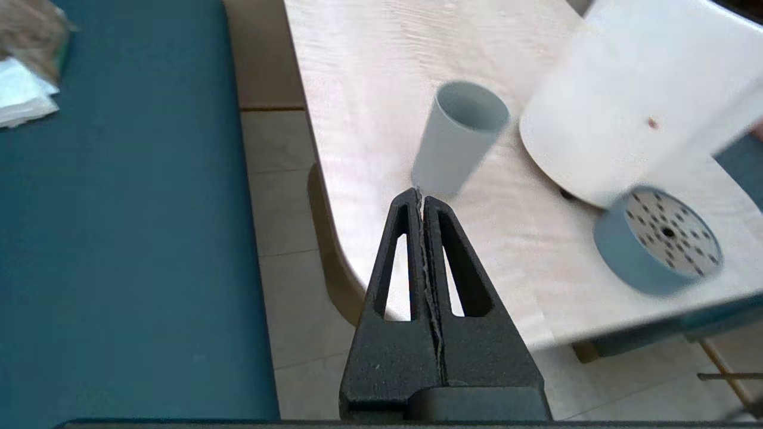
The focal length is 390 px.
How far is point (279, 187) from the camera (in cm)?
139.1
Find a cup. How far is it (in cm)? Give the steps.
Position in the image: (456, 140)
Edge pixels: (425, 128), (487, 152)
Span in pixels = √((487 − 425)² + (152 − 128)²) = 66 px
Actual span ≈ 6.5 cm
Distance from the camera = focal length × actual span / span in pixels = 390 × 6.5 / 66 = 38.4 cm
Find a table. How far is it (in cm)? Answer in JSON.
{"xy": [369, 77], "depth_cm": 55.4}
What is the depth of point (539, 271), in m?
0.418
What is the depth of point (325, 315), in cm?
116.6
